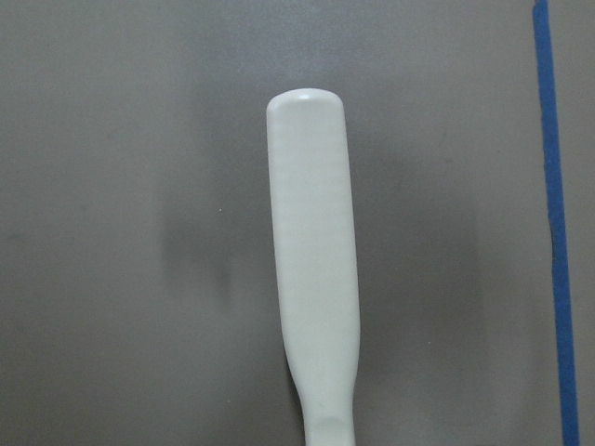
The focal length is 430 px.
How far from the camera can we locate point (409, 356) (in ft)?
0.855

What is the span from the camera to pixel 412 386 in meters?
0.260

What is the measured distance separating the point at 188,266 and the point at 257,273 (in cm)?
4.3

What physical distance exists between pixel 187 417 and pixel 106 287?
0.309 feet

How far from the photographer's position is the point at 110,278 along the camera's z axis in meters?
0.266

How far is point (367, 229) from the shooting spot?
0.863ft

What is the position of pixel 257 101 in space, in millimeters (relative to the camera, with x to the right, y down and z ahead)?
(-26, -74, 265)

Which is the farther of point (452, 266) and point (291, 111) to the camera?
point (452, 266)

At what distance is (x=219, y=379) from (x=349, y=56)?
8.43 inches

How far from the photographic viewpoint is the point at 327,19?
0.872 feet

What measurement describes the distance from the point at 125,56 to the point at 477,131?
0.729 feet

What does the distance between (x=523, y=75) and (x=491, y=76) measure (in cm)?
2.0

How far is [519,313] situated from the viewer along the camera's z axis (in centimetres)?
26.0

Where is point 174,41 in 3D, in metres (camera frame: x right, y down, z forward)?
(-0.077, -0.112, 0.267)

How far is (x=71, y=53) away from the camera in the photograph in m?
0.269

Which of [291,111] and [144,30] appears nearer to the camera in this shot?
[291,111]

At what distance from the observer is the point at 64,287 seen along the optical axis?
0.267 metres

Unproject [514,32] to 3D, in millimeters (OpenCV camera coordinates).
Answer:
(133, -117, 264)

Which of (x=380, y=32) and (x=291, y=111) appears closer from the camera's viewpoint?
(x=291, y=111)

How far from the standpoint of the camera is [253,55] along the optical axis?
266 millimetres

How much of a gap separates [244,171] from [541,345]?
0.685ft
